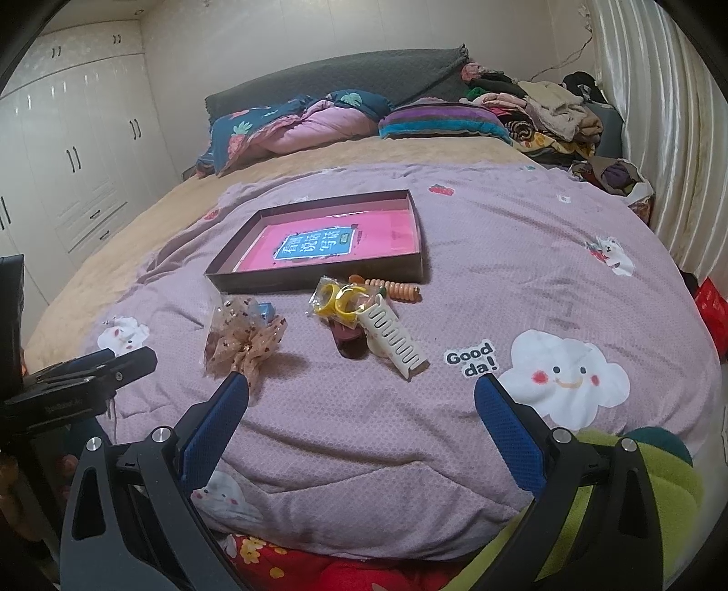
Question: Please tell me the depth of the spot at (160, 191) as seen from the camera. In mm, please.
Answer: The camera is 2126mm from the spot at (160, 191).

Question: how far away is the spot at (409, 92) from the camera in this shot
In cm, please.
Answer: 161.5cm.

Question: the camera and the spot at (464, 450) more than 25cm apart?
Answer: No

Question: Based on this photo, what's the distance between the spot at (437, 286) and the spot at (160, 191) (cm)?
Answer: ~297.8cm

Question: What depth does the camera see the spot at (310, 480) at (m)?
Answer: About 0.190m.

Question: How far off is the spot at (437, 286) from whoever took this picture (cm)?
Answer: 31.8cm or so.

